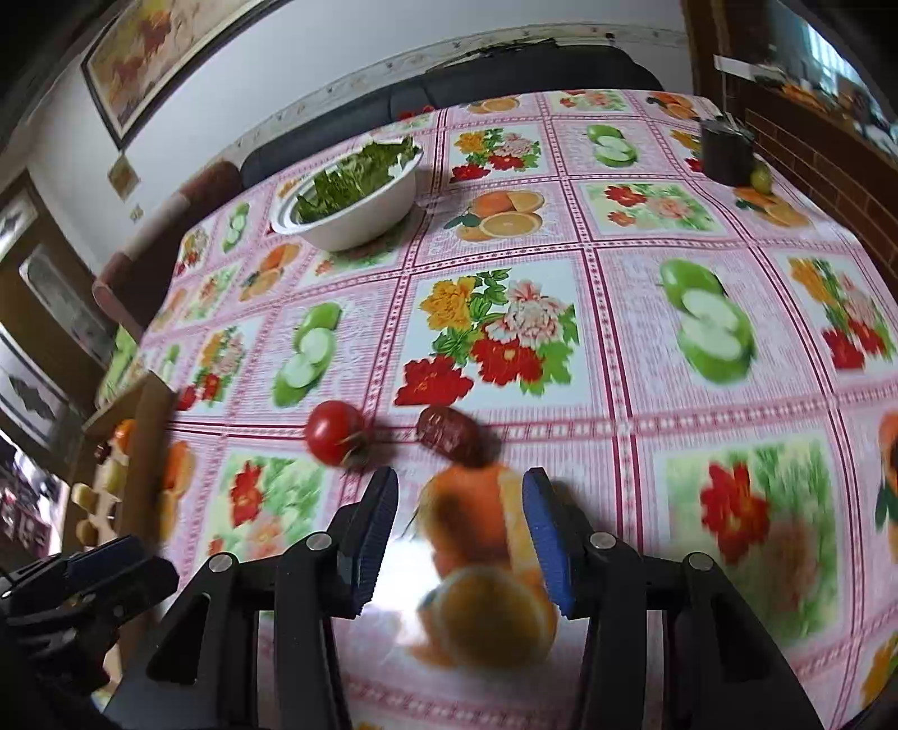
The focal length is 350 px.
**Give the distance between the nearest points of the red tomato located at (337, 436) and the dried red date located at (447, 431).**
0.9 in

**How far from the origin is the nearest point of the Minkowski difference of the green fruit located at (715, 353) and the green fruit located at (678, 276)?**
0.4 in

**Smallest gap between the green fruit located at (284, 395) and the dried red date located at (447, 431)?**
3.7 in

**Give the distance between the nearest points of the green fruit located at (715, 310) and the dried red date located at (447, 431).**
5.0 in

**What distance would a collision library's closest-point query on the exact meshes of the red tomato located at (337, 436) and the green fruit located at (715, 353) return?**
6.0 in

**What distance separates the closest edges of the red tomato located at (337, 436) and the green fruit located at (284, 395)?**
2.1 in

